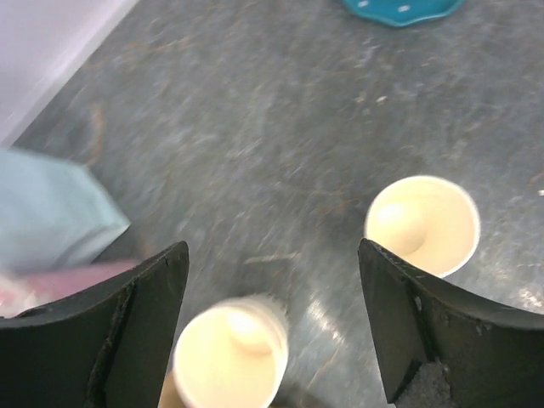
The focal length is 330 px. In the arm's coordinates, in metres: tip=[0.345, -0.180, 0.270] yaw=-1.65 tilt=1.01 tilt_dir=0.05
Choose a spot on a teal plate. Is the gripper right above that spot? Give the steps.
Teal plate: at (395, 13)
Going straight down, the gripper lands at: (319, 244)
Error right in the image ~ 0.097 m
Error up in the image ~ 0.273 m
Image right, in the arm's axes = (cos(yaw), sin(yaw)) = (cos(-1.65), sin(-1.65)) = (-0.079, -0.997)
Image up, in the arm's axes = (-sin(yaw), cos(yaw)) = (0.997, -0.079)
Move = error right * image right + error up * image up = 0.097 * (-0.079, -0.997) + 0.273 * (0.997, -0.079) = (0.265, -0.118) m
Goal = tip + move = (0.345, -0.180) + (0.265, -0.118) = (0.610, -0.298) m
Length of the move = sqrt(0.265**2 + (-0.118)**2) = 0.290 m
Lined up (within 0.02 m)? 0.290 >= 0.02, so no
